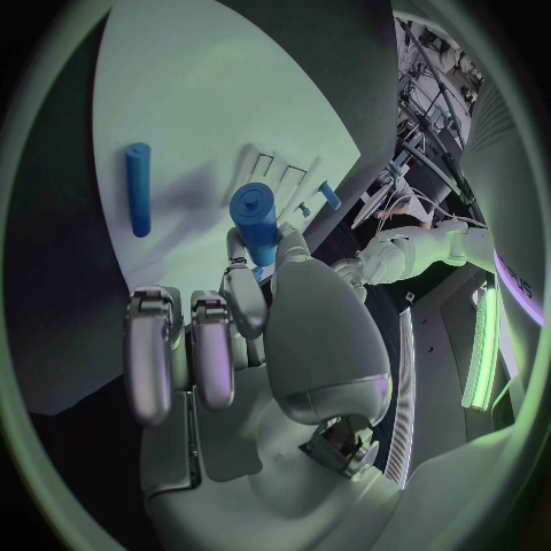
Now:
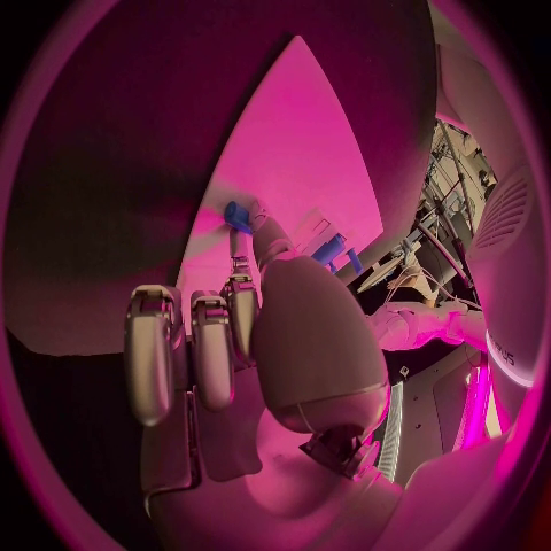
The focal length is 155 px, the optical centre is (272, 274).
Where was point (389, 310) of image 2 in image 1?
[381, 240]
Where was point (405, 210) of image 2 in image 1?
[382, 126]
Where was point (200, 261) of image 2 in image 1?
[139, 261]
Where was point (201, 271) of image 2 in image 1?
[147, 269]
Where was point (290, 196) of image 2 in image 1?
[205, 145]
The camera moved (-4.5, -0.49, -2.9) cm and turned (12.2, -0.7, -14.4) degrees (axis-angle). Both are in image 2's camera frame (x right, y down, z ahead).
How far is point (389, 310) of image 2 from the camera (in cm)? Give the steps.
Match in image 1: (381, 240)
Lens distortion: too large to triangulate
Depth by eye ~ 34.9 cm
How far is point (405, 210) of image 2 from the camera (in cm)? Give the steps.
Match in image 1: (382, 126)
Lens distortion: too large to triangulate
Depth by eye ~ 29.8 cm
